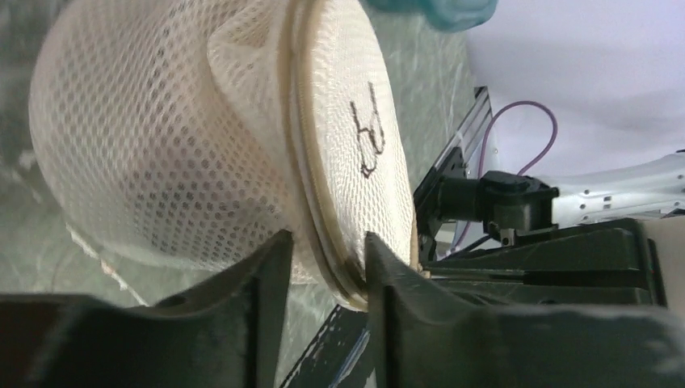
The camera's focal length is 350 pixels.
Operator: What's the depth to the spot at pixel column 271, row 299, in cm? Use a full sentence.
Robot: The estimated depth of the spot at pixel column 271, row 299 from the camera is 12.2cm.
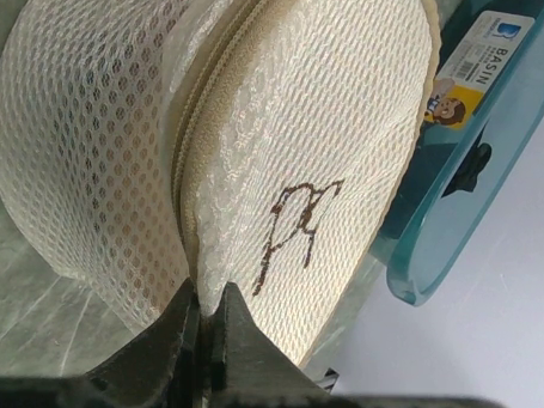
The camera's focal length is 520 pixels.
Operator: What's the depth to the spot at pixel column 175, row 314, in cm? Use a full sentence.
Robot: The estimated depth of the spot at pixel column 175, row 314 from the camera is 10.9cm.
